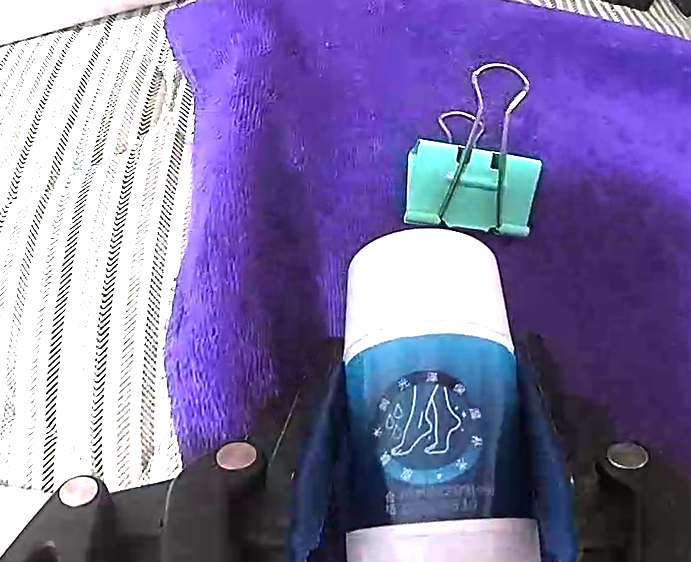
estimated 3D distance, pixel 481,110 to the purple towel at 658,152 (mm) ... 84
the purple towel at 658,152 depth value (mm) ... 198
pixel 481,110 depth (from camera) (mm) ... 194
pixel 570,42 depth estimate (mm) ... 186
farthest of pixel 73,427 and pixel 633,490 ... pixel 73,427
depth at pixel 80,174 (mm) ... 173
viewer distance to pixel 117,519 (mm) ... 76
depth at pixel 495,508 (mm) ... 84
